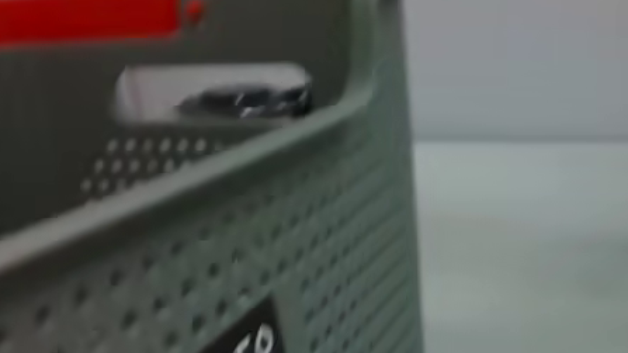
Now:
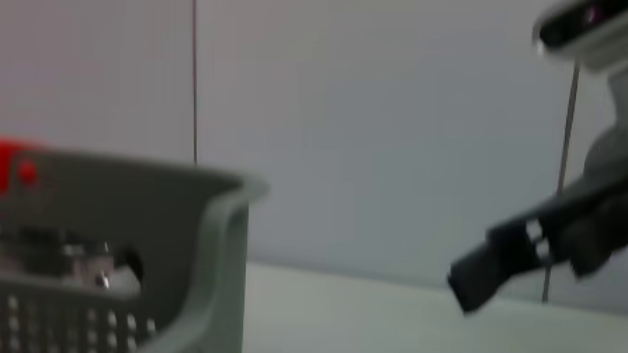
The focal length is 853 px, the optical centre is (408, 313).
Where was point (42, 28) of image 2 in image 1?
out of view
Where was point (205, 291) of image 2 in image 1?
[370, 65]
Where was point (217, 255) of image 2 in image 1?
[377, 25]
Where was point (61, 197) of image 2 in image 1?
[228, 29]
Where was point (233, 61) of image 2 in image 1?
out of view
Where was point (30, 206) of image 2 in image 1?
[202, 43]
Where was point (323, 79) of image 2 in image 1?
out of view
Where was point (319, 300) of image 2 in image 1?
[492, 163]
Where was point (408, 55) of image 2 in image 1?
out of view
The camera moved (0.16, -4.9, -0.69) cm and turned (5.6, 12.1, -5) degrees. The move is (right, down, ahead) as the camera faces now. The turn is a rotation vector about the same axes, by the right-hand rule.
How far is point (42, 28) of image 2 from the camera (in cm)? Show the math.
Same point in image 1: out of view, so can't triangulate
Estimated depth ≈ 88.4 cm
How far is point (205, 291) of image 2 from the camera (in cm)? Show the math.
Same point in image 1: (370, 65)
Lens distortion: small
With the camera's turn undone = (370, 65) rotated by (-5.6, -12.1, 5) degrees = (207, 137)
Disparity in y = 137 − 291 = -154 px
Pixels from centre = 137 − 313 = -176 px
Depth = (focal length × move down − pixels from centre × move ahead) / disparity = (853 × (-4.9) − (-176) × (-0.69)) / (-154) = (-4179.7 − 121.44) / (-154) = -4301.14 / (-154) = 27.9 cm
